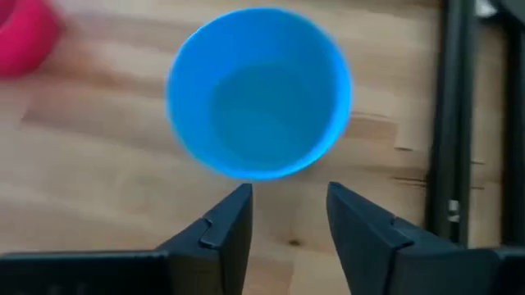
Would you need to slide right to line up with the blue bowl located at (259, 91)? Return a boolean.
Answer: False
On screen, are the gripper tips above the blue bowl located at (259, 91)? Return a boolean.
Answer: False
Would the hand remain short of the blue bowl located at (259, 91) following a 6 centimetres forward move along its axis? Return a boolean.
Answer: True
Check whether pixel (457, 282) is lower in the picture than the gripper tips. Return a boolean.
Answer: True
